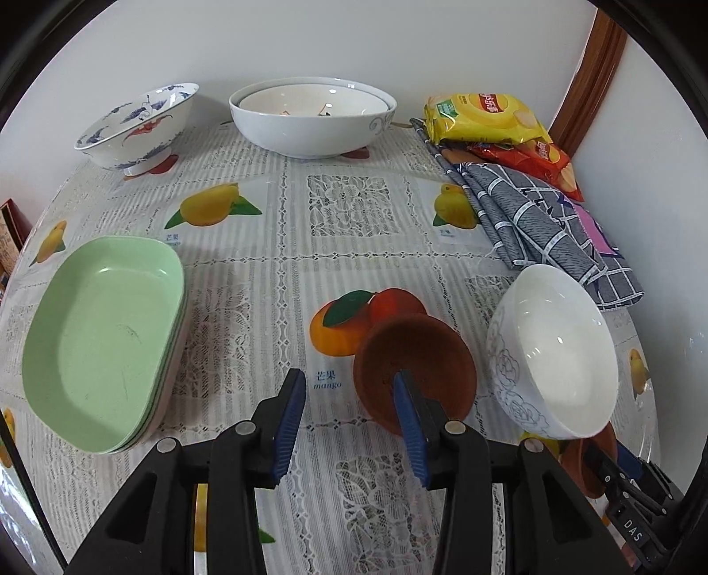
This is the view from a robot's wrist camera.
What's the length of the vector from the point at x=409, y=363 to the point at x=309, y=423 in m? Answer: They're about 0.07 m apart.
From this vantage point, how far off is the point at x=499, y=318 in m? Answer: About 0.14 m.
In three-dimensional space, how far apart are the point at x=216, y=307 and the point at x=499, y=318 in m? Answer: About 0.18 m, straight-line.
How do the point at x=405, y=342 and the point at x=563, y=165 compare, which is closer to the camera? Answer: The point at x=405, y=342 is closer.
hey which is further back, the point at x=309, y=423 or the point at x=241, y=127 Answer: The point at x=241, y=127, it's more distant.
How far apart, point to point, are the point at x=241, y=127 and the point at x=563, y=165 in m? Answer: Around 0.45 m, point to point.
what is distance of the point at x=409, y=363 to the camera
I need it in m. Answer: Its depth is about 0.15 m.
